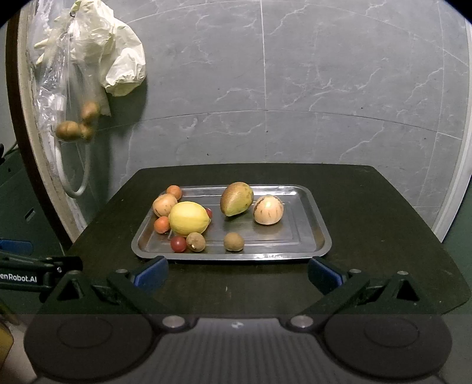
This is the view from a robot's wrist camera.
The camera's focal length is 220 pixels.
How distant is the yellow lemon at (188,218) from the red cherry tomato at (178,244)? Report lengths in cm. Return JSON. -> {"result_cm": 4.1}
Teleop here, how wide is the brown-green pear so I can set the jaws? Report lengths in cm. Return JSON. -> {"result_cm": 6.0}
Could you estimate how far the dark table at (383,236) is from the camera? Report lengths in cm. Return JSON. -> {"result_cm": 30.3}
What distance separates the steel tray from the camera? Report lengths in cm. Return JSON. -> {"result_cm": 32.8}
